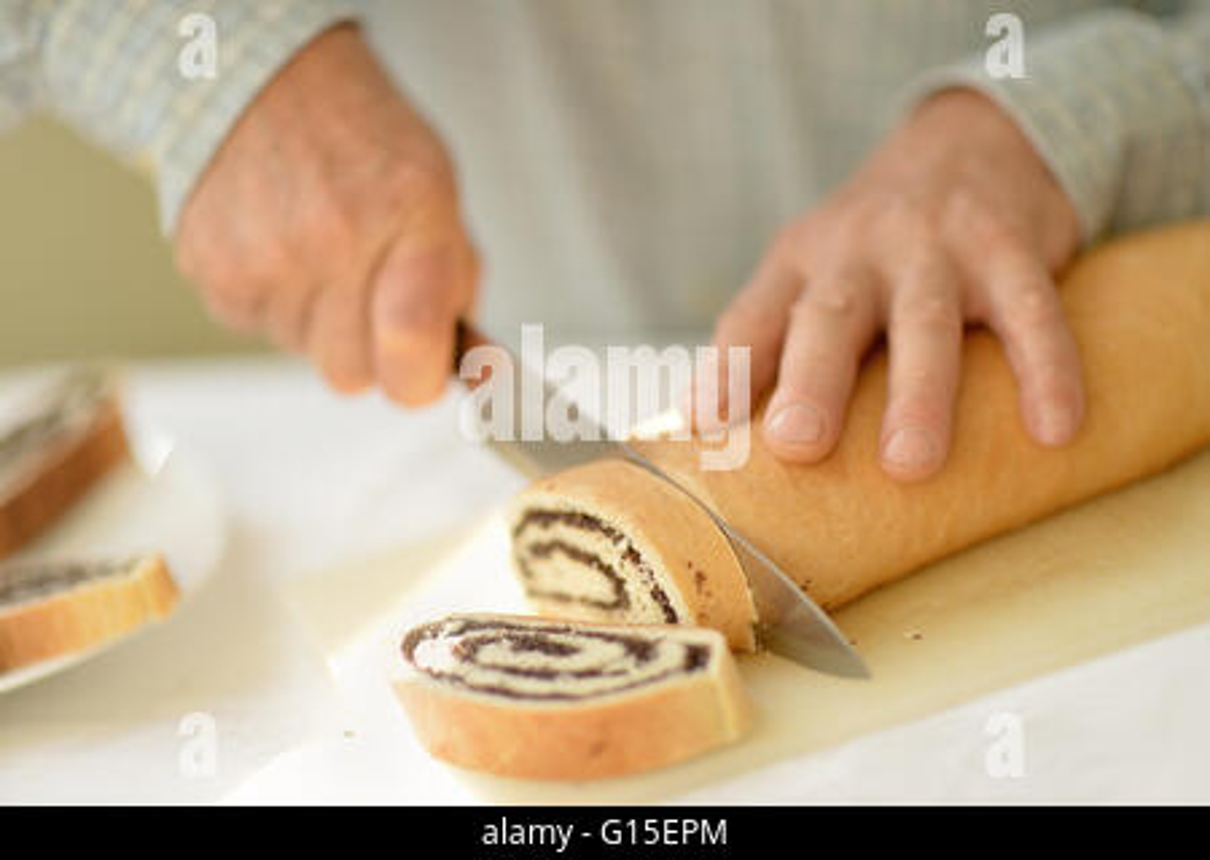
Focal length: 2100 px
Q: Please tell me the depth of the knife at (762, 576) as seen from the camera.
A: 24.8 in
